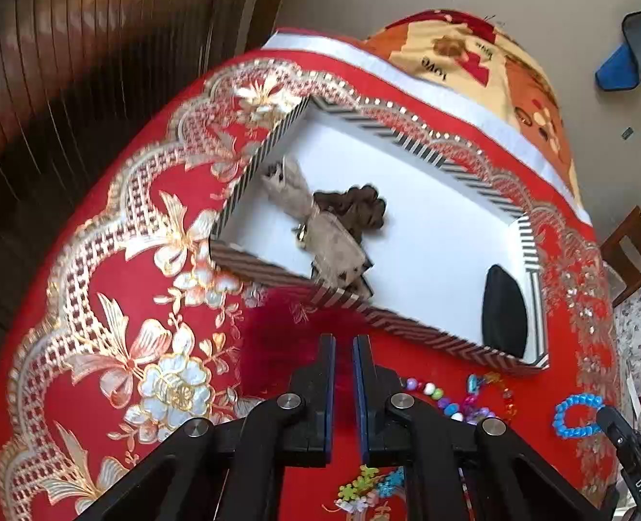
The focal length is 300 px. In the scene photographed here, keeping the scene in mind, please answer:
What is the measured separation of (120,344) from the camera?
0.167m

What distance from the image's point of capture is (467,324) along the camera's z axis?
0.848 feet

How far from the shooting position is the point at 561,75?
1.508ft

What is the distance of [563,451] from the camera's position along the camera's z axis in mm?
216

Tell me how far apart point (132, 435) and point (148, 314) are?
0.086 meters

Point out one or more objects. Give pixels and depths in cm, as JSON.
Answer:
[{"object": "beige bow", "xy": [326, 233], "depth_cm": 21.9}, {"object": "striped box", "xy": [268, 267], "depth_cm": 19.3}, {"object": "dark red velvet bow", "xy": [278, 340], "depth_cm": 20.4}, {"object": "brown scrunchie", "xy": [360, 207], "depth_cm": 26.0}]

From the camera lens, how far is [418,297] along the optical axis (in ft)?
0.842

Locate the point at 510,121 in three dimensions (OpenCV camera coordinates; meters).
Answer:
(0.322, -0.247, 0.398)

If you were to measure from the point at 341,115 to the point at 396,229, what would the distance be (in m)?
0.153

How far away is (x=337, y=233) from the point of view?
0.716 ft

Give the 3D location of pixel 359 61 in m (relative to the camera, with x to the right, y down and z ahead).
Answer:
(0.051, -0.291, 0.361)

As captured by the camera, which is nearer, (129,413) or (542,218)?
(129,413)

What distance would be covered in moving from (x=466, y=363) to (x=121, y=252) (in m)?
0.310

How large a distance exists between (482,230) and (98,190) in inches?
16.94

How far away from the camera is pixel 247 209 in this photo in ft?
0.780

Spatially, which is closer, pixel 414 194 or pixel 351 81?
pixel 414 194

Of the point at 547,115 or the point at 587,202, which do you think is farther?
the point at 587,202

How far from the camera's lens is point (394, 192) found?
0.315 meters
